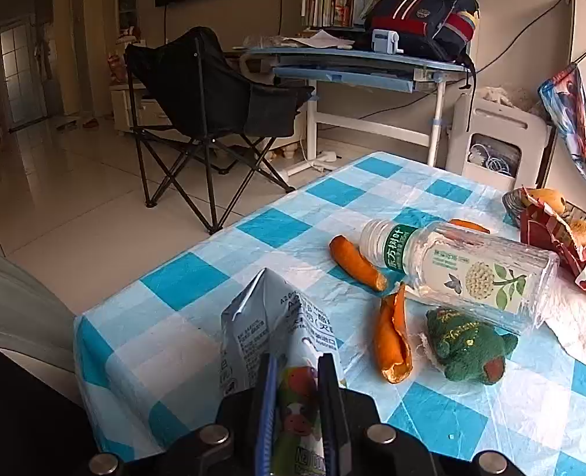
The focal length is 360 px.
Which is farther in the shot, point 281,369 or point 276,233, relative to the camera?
point 276,233

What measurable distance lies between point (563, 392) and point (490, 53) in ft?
4.60

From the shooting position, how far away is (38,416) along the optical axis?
233 millimetres

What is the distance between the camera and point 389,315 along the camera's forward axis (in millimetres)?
226

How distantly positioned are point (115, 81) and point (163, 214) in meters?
1.69

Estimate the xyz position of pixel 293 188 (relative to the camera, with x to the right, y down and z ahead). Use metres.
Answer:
(0.002, -0.207, 1.482)

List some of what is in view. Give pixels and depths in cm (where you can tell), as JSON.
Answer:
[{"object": "clear plastic bottle", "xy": [461, 274]}, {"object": "green plush toy", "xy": [469, 347], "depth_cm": 19.2}, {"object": "drink carton", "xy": [280, 353]}]

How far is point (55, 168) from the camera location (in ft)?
6.68

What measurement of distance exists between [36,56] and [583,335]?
597.1 cm

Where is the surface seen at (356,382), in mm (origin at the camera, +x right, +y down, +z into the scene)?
(38, 85, 199)

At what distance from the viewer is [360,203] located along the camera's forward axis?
402 mm

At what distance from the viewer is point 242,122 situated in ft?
3.49

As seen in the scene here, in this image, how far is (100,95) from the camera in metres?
3.38

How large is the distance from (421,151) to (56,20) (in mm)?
4441

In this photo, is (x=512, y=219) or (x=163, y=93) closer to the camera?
(x=512, y=219)

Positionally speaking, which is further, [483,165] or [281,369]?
[483,165]

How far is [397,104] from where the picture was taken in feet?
4.70

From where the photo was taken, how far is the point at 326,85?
161.8cm
